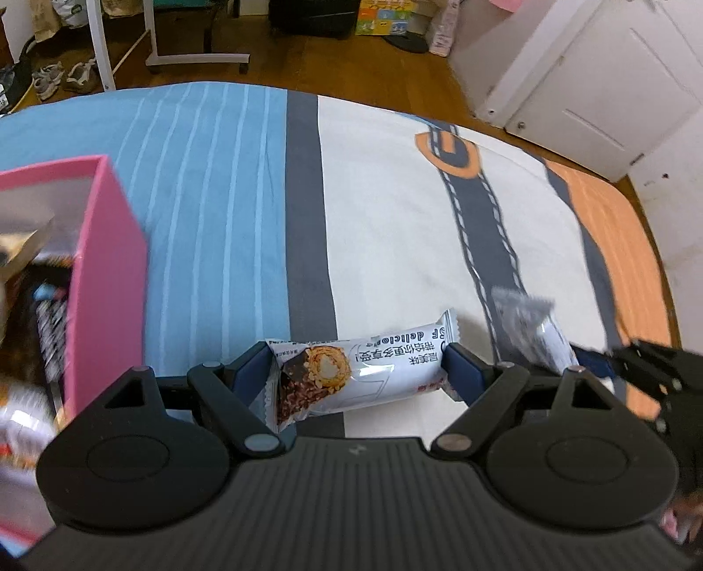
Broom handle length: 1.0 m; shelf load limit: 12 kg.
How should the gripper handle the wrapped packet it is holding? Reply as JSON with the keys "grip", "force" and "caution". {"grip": "hold it by both ends", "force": "gentle", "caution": "avoid squeezing hard, which could crush the contents or tear the wrapper"}
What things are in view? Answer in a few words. Grippers, wrapped packets, box, striped cloth, shoes, door, wooden floor
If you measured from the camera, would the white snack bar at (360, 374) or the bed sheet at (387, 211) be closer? The white snack bar is in front.
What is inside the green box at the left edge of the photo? The box at the left edge is pink, not green, and it holds several packaged items.
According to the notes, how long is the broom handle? The broom handle is 1.0 m long.
